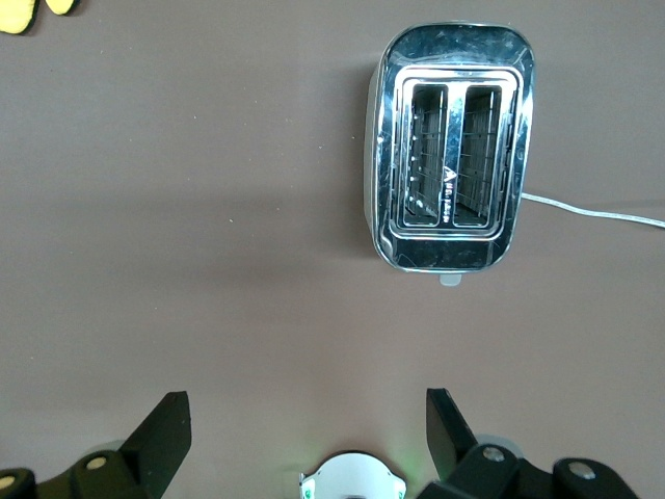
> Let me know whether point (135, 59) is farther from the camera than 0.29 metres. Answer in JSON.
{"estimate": true}
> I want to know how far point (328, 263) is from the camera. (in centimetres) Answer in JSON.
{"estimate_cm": 61.3}
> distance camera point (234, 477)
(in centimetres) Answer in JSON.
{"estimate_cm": 72.4}
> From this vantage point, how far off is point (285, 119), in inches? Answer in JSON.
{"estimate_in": 21.9}
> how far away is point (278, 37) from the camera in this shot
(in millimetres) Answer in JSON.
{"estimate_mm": 530}
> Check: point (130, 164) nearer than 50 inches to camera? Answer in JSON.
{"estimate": true}
